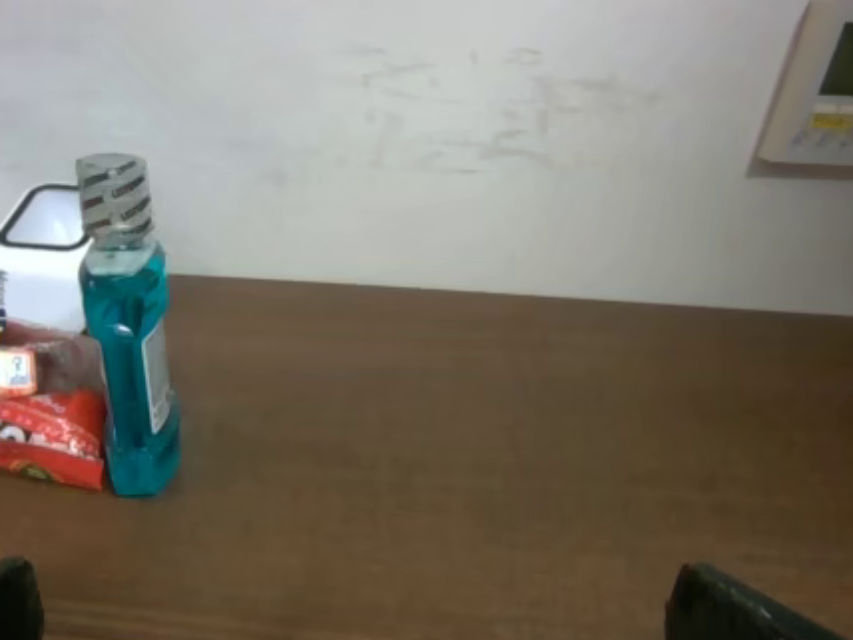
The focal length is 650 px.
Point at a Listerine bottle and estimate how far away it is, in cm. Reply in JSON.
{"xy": [124, 266], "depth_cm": 30.1}
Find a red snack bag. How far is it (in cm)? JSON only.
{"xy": [30, 435], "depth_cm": 34.7}
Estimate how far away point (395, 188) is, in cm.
59.2
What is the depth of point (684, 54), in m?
0.529
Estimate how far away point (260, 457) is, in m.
0.395
